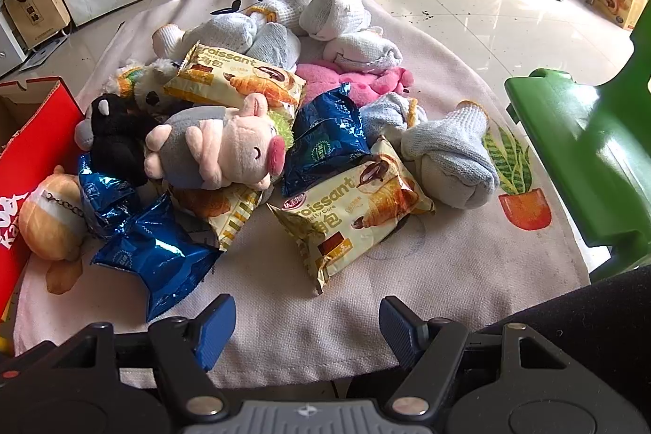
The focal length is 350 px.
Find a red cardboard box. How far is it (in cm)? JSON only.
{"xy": [17, 134], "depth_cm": 26.3}
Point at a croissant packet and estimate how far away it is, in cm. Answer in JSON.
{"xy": [351, 211], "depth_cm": 25.5}
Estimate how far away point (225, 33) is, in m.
0.306
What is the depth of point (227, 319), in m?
0.121
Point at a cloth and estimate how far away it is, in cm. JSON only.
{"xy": [456, 171], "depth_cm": 24.9}
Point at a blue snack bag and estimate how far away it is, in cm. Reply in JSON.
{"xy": [328, 134], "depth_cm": 28.3}
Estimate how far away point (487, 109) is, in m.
0.351
